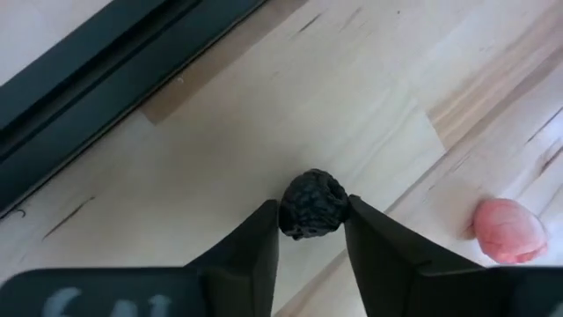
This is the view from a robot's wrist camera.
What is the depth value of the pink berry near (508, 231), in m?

0.122 meters.

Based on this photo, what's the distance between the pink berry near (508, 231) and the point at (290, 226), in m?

0.099 meters.

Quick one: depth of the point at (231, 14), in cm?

7.4 centimeters.

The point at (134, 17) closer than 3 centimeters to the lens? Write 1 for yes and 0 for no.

0

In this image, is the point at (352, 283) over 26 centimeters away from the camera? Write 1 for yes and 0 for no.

0

